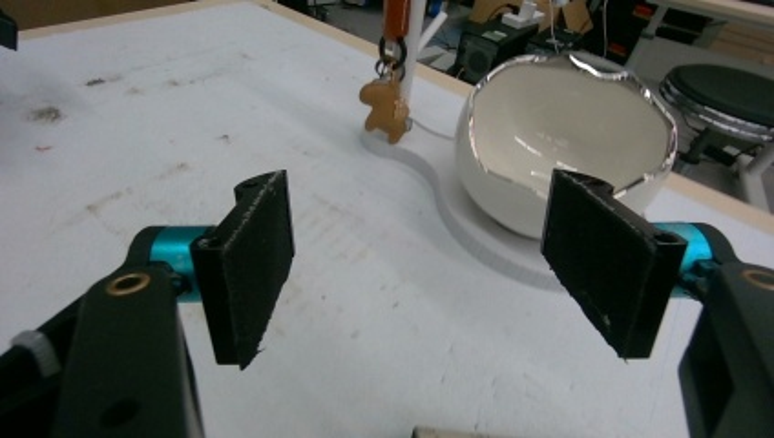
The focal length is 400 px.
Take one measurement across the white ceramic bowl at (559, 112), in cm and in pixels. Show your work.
True size ≈ 13.4 cm
Edges: (456, 165), (665, 113)
Apparent size = √((665 - 456)² + (165 - 113)²) = 215 px
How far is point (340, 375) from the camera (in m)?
0.211
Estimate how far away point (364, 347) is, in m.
0.224
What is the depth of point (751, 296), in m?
0.063
